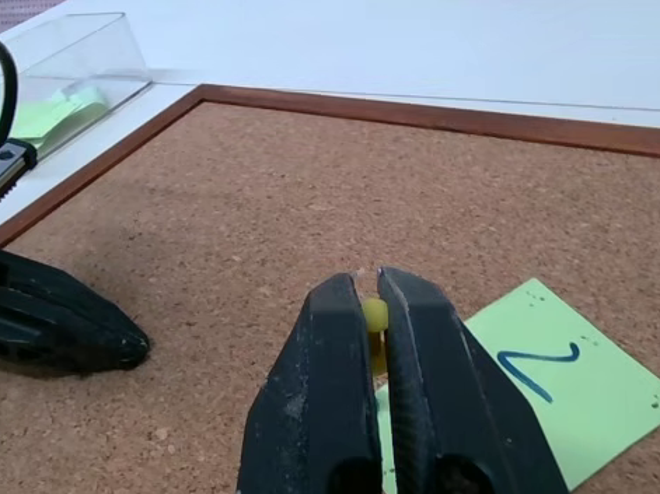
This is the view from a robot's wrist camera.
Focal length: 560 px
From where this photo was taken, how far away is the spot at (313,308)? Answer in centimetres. 8 cm
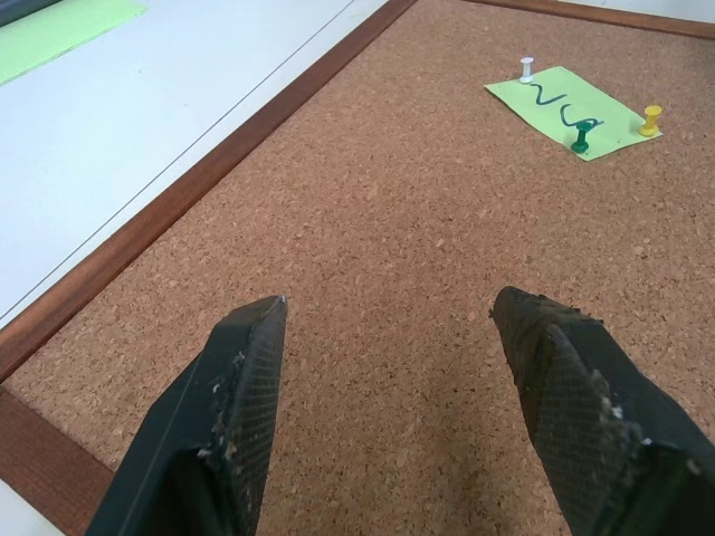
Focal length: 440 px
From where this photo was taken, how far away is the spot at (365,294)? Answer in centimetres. 17 cm
